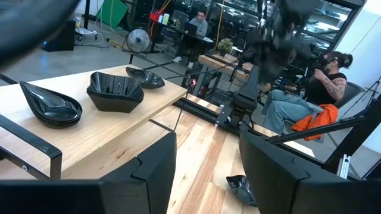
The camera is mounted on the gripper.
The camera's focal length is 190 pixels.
1. How wide must the gripper open to fit around the teardrop at 50,106? Reply in plain English.
Close to 2.9 inches.
2. What distance separates the teardrop at 50,106 from the camera? Reply in plain English.
That's 10.4 inches.
